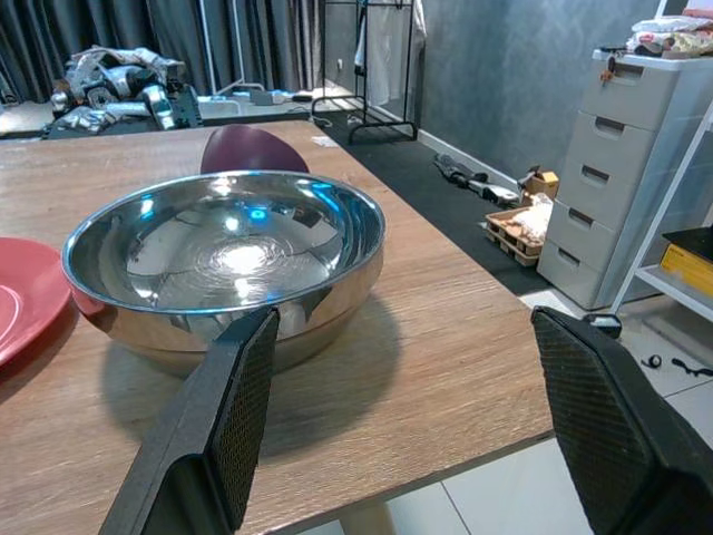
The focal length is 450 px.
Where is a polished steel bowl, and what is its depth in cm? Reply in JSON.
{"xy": [189, 253], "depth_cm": 27.2}
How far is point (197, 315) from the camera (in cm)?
18.0
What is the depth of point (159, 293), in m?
0.246
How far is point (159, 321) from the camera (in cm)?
18.4
